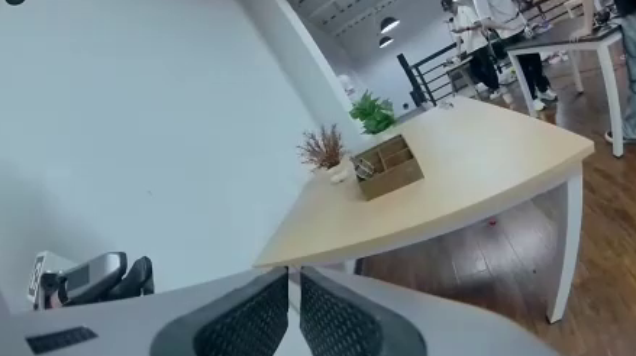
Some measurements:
**check: width of the box < 290 mm? True or false?**
true

**Compare the depth of the dried plant and the box. Which is farther?**
Checking the dried plant against the box, the farther from the camera turns out to be the dried plant.

**What's the spatial distance between the box at pixel (388, 168) and the dried plant at pixel (323, 146)? No need to be exact.**
Measured point to point, the box and the dried plant are 352 mm apart.

